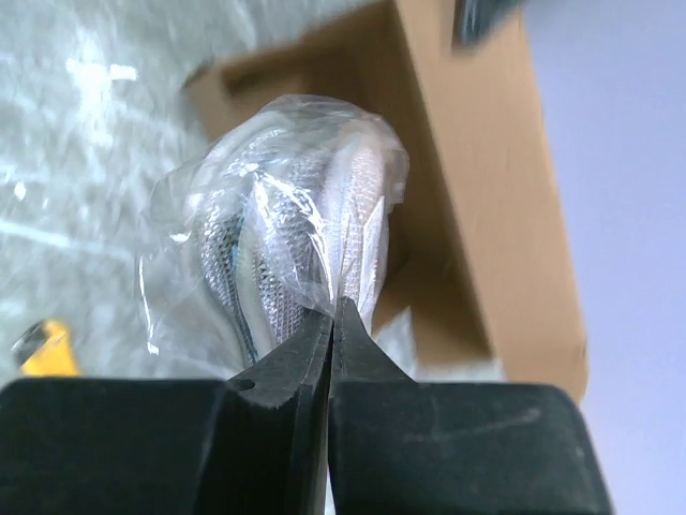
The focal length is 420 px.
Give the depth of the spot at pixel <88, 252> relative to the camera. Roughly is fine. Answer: 30 centimetres.
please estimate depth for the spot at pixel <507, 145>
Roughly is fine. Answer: 25 centimetres.
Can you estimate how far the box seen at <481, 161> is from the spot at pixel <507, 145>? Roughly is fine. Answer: 2 centimetres.
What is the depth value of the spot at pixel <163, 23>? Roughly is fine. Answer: 32 centimetres.
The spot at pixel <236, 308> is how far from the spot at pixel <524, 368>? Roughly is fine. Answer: 25 centimetres.
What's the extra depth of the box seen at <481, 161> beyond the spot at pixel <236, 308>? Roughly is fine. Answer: 11 centimetres.
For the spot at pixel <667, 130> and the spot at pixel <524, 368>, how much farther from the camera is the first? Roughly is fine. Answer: 16 centimetres.
